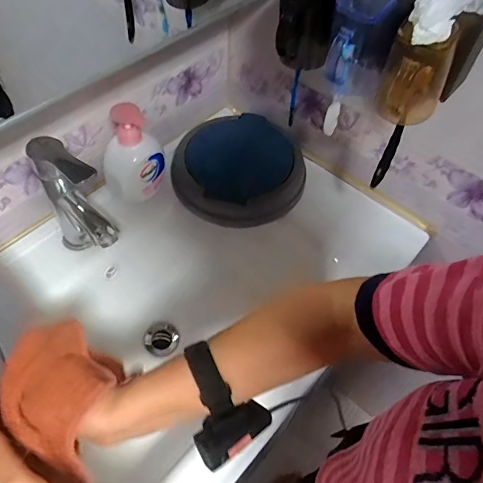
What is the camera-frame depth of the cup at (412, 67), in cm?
47.3
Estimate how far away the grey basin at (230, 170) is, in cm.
75.4
